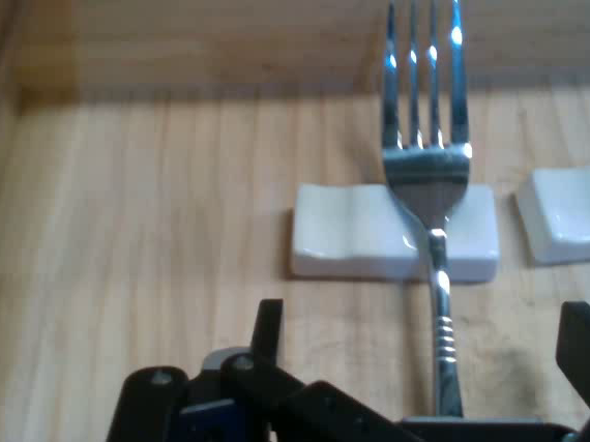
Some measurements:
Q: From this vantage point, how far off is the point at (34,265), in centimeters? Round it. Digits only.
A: 24
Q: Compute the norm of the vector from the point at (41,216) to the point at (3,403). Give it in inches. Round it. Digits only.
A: 3
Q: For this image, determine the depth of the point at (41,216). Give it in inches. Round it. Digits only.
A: 10
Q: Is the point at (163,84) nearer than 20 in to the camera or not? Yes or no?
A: Yes
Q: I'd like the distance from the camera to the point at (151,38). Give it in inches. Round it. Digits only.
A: 10
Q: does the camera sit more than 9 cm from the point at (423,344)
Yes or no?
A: Yes
